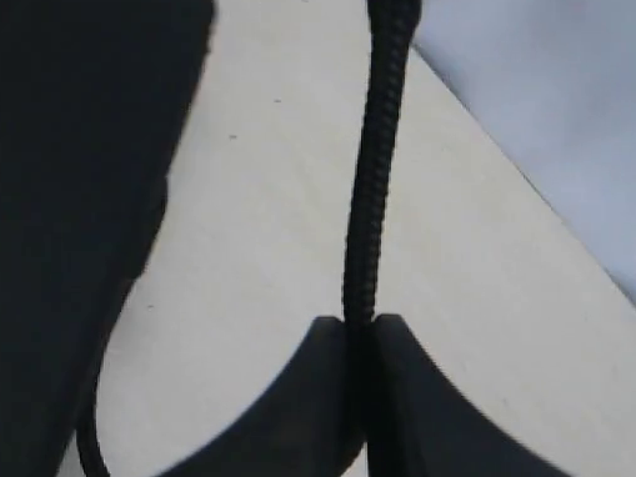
Prompt: Which of these two is further from the camera: the spot at x=395, y=381, the spot at x=290, y=88?
Response: The spot at x=290, y=88

Prompt: distance camera the spot at x=352, y=44
Response: Approximately 43.3 cm

Prompt: depth from camera for the spot at x=320, y=122
Response: Approximately 38.5 cm

Prompt: Can you tell how far the spot at x=585, y=452 is from the camera?
Response: Approximately 39.2 cm

Prompt: How far off is the spot at x=68, y=412 from whoever took this picture?
Response: Approximately 19.9 cm

